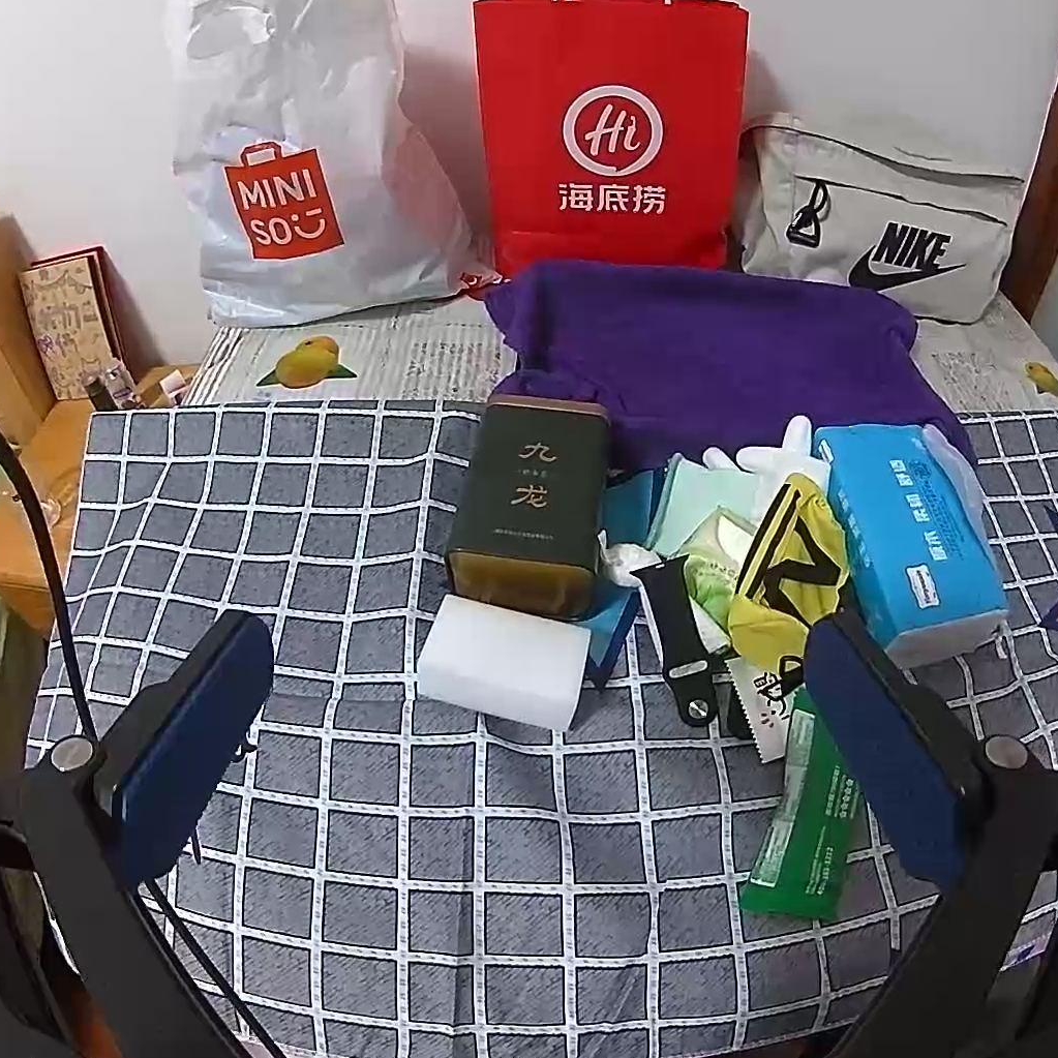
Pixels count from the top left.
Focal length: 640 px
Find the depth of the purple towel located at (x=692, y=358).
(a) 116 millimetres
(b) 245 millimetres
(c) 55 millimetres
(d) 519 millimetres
d
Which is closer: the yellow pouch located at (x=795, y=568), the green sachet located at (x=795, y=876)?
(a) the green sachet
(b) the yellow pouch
a
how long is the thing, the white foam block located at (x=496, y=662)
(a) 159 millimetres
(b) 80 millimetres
b
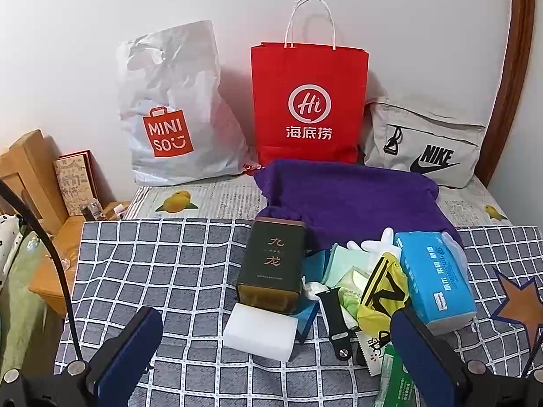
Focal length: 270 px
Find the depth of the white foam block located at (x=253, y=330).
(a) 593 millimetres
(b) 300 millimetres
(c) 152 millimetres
b
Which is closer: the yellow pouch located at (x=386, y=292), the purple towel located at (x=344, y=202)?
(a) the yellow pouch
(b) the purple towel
a
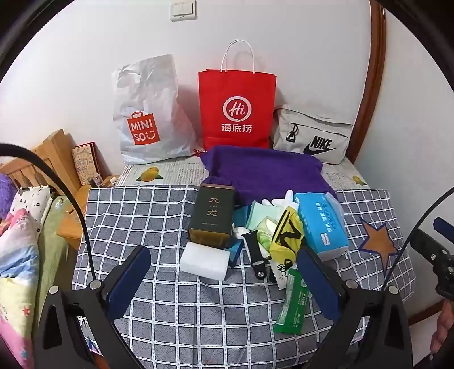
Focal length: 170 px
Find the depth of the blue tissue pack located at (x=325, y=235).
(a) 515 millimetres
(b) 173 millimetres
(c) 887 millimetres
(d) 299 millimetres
d
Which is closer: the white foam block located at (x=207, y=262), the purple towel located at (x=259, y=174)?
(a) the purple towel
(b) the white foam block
b
